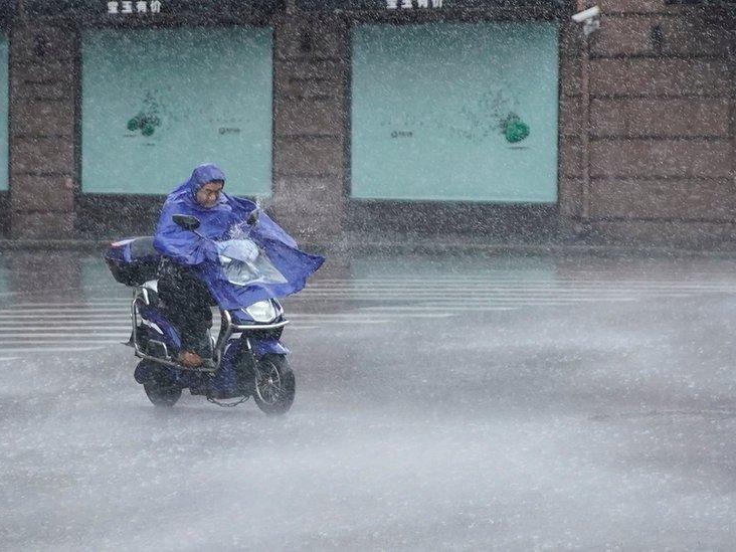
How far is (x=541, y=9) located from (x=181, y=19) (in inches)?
274

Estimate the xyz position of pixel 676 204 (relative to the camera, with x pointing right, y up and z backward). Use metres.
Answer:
(5.21, 1.21, -47.92)

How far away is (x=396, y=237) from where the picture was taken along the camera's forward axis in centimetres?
4938

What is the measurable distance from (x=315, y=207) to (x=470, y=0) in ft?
15.2

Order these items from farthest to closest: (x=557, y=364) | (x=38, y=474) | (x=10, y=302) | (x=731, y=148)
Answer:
(x=731, y=148)
(x=10, y=302)
(x=557, y=364)
(x=38, y=474)

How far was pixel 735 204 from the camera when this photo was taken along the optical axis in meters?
47.6

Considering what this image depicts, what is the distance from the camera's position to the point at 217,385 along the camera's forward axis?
1741 cm

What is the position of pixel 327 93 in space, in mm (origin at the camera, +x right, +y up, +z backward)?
(-721, 3239, -50190)

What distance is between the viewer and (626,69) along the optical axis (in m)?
47.8

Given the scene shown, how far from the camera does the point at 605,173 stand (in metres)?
48.4

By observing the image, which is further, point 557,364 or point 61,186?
point 61,186

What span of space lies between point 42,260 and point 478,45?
10828 millimetres

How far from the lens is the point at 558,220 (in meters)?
49.4

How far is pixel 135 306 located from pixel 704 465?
559 cm

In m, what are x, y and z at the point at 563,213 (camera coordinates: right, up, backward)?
(3.38, 1.08, -49.09)

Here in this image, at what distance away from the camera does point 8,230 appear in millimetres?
53275

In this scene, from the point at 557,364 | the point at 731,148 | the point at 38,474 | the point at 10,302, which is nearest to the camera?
the point at 38,474

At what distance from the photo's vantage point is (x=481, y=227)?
5012 cm

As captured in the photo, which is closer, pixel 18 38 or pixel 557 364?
pixel 557 364

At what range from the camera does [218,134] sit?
52.0m

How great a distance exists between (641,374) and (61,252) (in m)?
27.6

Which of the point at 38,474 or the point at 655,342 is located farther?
the point at 655,342

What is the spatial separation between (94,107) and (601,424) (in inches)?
1487
